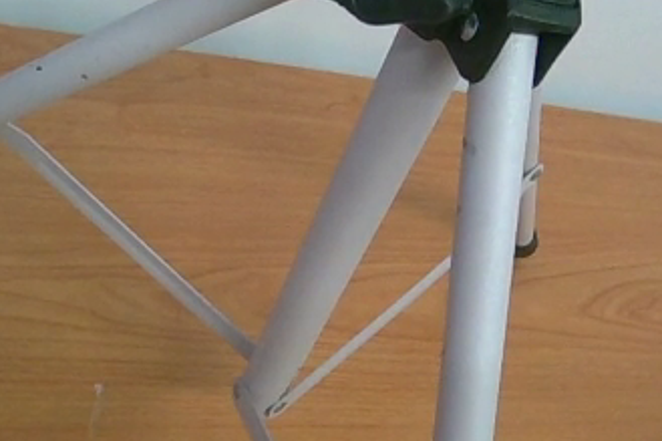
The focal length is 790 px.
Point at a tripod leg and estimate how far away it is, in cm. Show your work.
Location: (500, 97)
Endpoints: (440, 388), (498, 394)
Span in pixels = √((498 - 440)² + (394 - 388)²) = 58 px
True span ≈ 1.2 cm
Depth = focal length × true span / span in pixels = 790 × 1.2 / 58 = 16.3 cm
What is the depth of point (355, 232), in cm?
23.1
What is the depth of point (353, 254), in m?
0.241
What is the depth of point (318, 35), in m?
0.532
